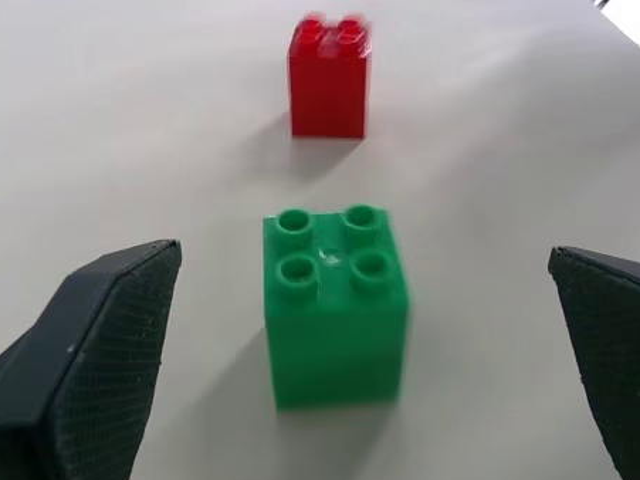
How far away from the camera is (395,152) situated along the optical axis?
22.2 cm

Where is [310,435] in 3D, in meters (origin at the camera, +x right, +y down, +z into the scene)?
(-0.002, 0.045, 0.130)

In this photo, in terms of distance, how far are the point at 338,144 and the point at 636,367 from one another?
0.166 m

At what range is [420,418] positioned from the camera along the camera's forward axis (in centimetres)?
13.1

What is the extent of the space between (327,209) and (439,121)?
0.242ft

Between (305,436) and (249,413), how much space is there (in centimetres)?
1.5

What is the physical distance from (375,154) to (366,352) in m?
0.114

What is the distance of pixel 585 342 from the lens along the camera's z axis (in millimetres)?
90

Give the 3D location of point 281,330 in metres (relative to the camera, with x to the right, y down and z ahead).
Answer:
(-0.008, 0.019, 0.120)

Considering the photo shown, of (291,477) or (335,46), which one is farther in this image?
(335,46)

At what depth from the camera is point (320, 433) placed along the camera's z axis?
5.14 inches

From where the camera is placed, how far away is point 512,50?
0.290 m

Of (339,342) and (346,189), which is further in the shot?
(346,189)

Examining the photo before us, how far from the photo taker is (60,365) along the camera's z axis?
6.3 cm

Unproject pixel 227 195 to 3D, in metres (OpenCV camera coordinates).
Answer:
(-0.034, -0.017, 0.207)

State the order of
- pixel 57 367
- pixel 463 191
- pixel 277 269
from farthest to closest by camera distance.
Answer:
pixel 463 191 → pixel 277 269 → pixel 57 367

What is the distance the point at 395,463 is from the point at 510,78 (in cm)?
20.5

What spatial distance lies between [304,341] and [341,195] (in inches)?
3.56

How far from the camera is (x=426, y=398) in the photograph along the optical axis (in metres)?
0.134

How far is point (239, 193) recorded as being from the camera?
0.208m

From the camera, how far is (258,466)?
0.124 metres

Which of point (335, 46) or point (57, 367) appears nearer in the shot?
point (57, 367)

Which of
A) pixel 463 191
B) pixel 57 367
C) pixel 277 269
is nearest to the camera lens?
pixel 57 367
